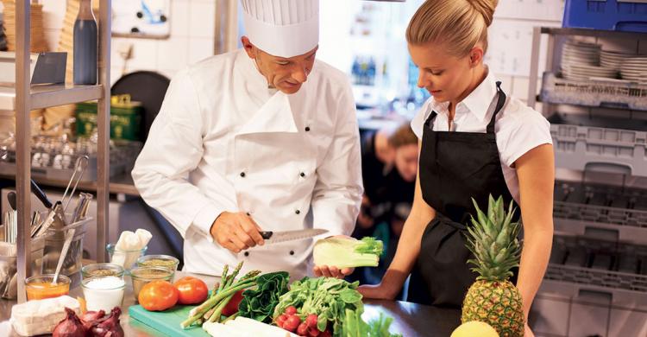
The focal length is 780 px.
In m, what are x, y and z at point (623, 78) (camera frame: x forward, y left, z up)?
(3.70, -1.43, 0.43)

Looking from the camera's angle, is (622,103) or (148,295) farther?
(622,103)

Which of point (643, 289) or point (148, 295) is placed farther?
point (643, 289)

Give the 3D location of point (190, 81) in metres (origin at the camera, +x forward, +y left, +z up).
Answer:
(2.57, 0.44, 0.29)

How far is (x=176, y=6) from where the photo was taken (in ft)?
15.5

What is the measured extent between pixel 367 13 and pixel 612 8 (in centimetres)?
160

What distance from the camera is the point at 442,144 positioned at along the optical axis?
2.30 m

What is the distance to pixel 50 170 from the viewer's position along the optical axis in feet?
13.8

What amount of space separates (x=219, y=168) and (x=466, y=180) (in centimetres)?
84

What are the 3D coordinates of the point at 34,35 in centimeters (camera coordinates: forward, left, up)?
(393, 147, 67)

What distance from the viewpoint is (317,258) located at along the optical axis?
7.38 ft

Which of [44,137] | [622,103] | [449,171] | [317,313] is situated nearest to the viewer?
[317,313]

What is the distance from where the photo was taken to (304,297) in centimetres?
194

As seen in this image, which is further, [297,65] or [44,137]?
[44,137]

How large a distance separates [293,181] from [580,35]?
2.12 metres

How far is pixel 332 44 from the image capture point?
15.9 ft

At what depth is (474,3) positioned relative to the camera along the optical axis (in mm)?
2148

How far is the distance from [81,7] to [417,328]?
1.36 metres

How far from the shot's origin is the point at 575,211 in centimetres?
380

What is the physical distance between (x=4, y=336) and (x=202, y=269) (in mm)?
869

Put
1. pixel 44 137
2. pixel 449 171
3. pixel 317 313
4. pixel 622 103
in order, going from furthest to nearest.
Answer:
pixel 44 137
pixel 622 103
pixel 449 171
pixel 317 313

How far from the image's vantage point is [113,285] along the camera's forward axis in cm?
202

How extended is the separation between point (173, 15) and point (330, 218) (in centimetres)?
259
